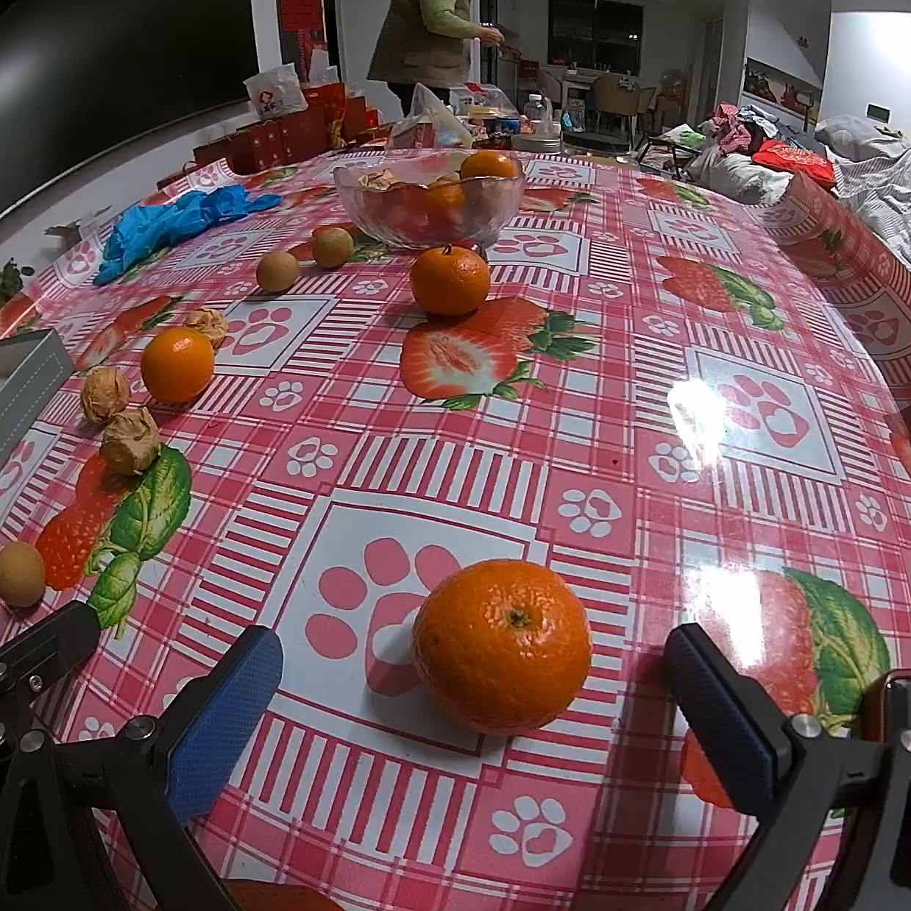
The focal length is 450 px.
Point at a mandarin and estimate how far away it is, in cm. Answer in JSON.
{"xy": [502, 645], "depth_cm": 8.2}
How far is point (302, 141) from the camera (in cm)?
162.2
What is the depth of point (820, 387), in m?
0.18
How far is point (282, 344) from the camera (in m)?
0.20
